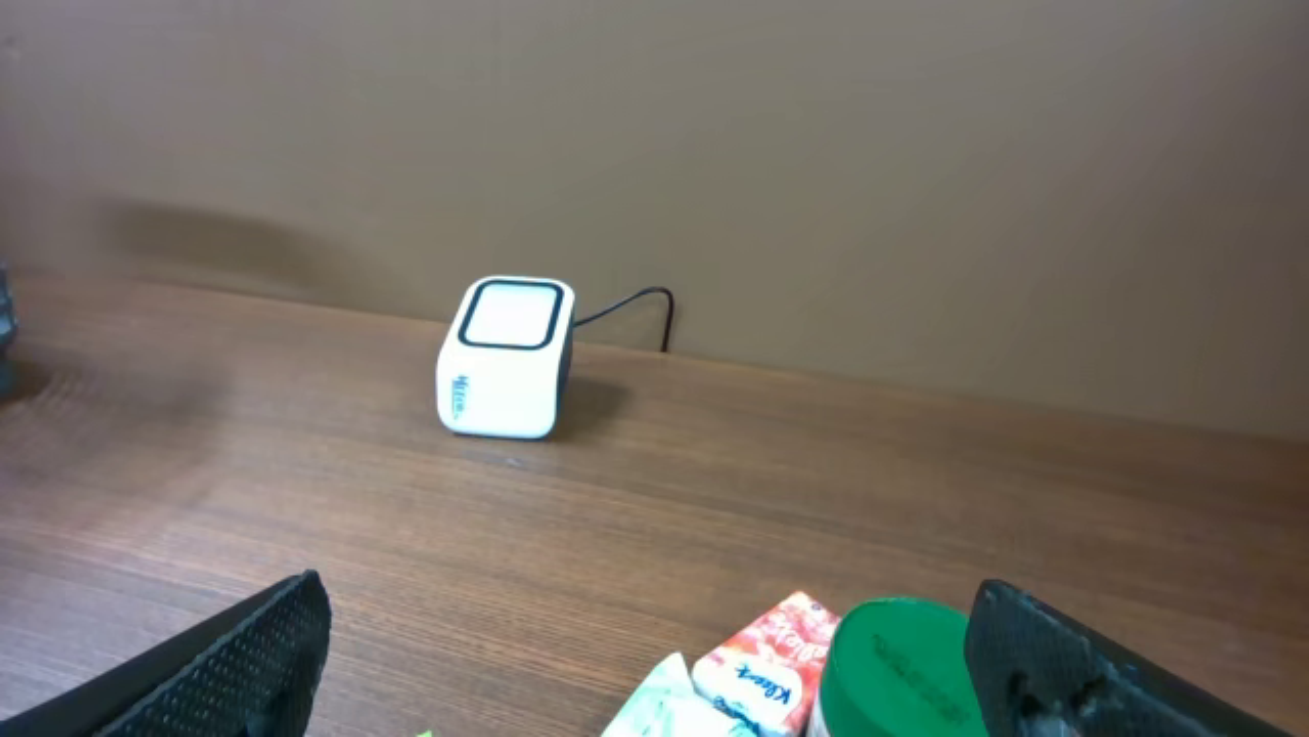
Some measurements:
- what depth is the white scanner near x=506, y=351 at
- 0.479 m
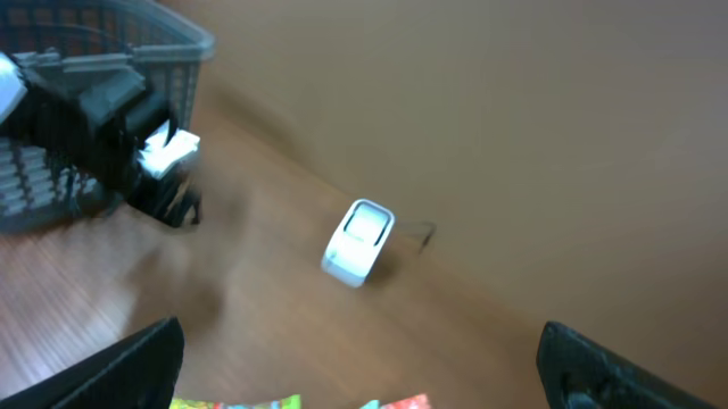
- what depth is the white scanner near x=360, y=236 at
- 0.683 m
